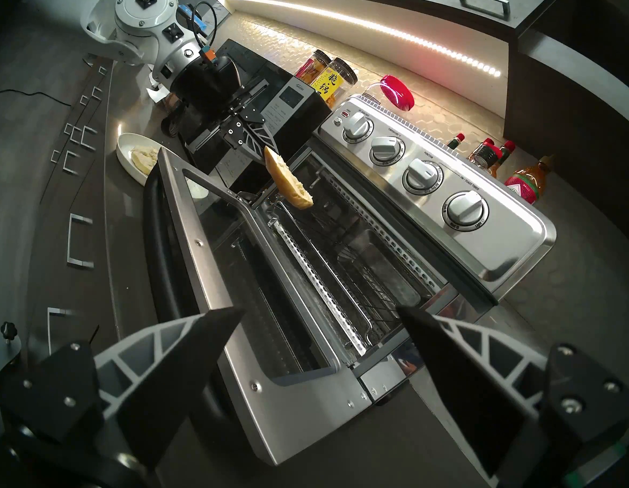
**Question:** What is the distance between the camera and the point at (412, 450)?
A: 55.2 cm B: 36.9 cm
**Answer:** B

**Question:** camera distance: the point at (329, 125) less than the LED strip seen at (370, 24)?
A: No B: Yes
**Answer:** B

**Question:** the depth at the point at (257, 314)?
A: 37.7 cm B: 70.9 cm
**Answer:** A

**Question:** What's the range from the camera to the point at (297, 375)?
A: 15.5 cm B: 23.1 cm
**Answer:** B

**Question:** What distance is the point at (317, 456) from the camera at?
A: 25.1 cm B: 49.9 cm
**Answer:** A

